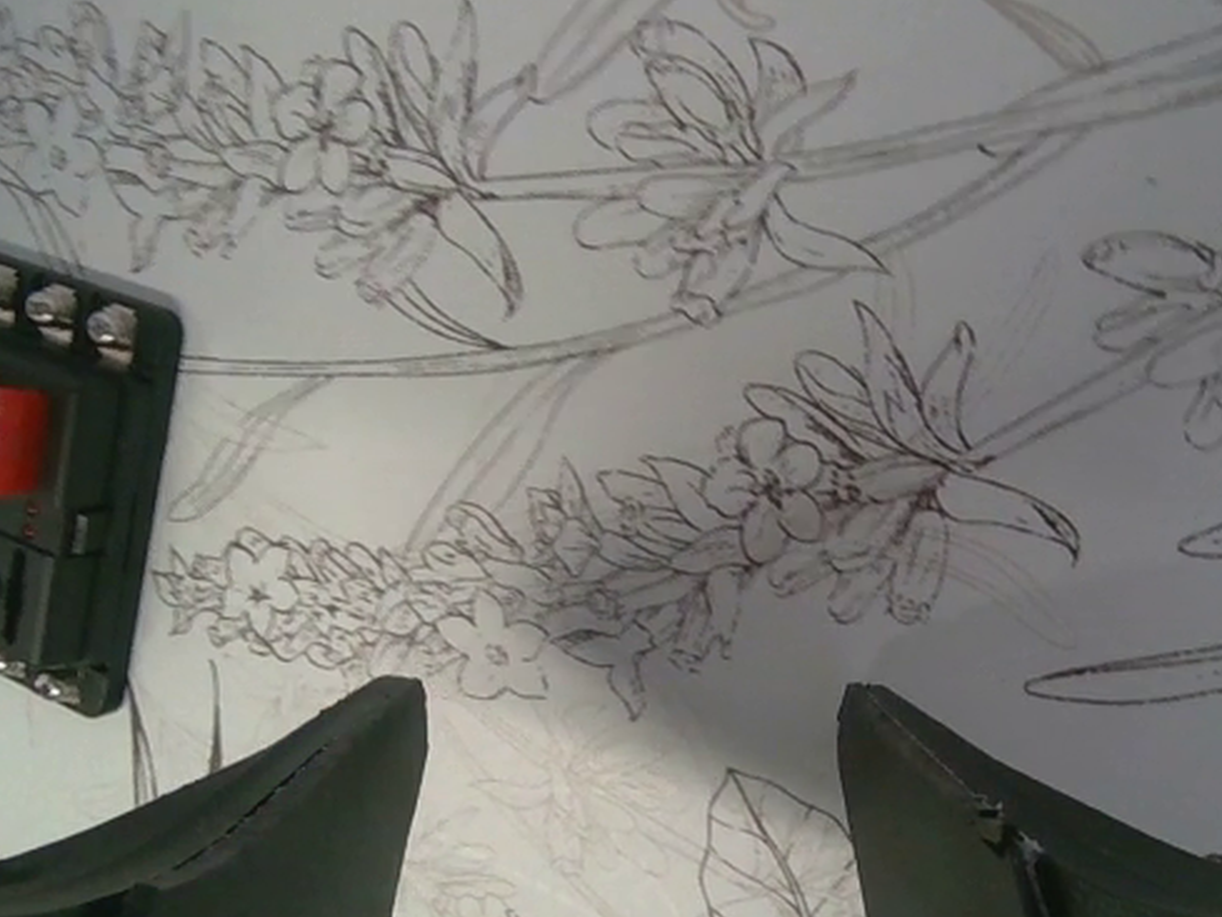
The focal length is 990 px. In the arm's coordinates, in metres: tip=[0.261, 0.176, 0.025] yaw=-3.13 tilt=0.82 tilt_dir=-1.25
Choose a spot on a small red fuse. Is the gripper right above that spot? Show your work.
Small red fuse: pixel (13, 436)
Going straight down, the gripper lands at: (647, 679)
Offset right in the picture ≈ -0.108 m
Offset up in the picture ≈ 0.042 m
Picture right, in the arm's axes = (cos(yaw), sin(yaw)) = (cos(-3.13), sin(-3.13)) = (-1.000, -0.012)
Picture up, in the arm's axes = (-sin(yaw), cos(yaw)) = (0.012, -1.000)
Move = offset right · picture right + offset up · picture up = -0.108 · (-1.000, -0.012) + 0.042 · (0.012, -1.000) = (0.109, -0.041) m
Goal = tip + move = (0.261, 0.176) + (0.109, -0.041) = (0.370, 0.135) m
Distance to move = √(0.109² + (-0.041)²) = 0.116 m
Lined up (within 0.02 m)? 0.116 ≥ 0.02, so no
